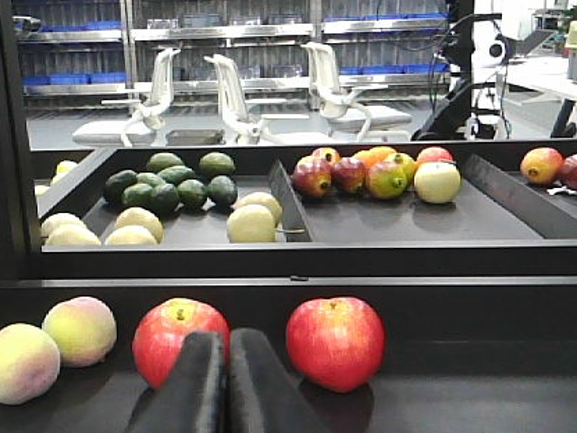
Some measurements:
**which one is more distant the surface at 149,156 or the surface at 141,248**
the surface at 149,156

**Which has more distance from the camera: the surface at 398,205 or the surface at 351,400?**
the surface at 398,205

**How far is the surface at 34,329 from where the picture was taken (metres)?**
around 0.672 meters

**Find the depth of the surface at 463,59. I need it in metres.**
around 2.374 meters

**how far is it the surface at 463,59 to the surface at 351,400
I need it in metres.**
around 1.904 meters

